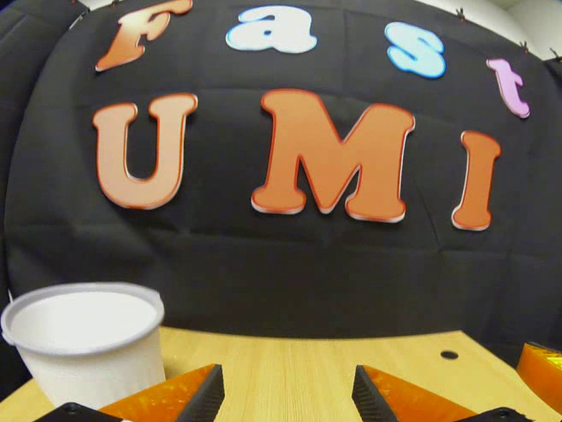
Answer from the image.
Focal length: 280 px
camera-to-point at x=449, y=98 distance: 30.2 centimetres
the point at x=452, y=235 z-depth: 31.9 centimetres
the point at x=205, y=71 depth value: 29.0 centimetres
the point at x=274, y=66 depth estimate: 29.3 centimetres
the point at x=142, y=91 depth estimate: 28.9 centimetres
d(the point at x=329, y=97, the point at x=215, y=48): 16.6 centimetres
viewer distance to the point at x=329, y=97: 29.4 centimetres
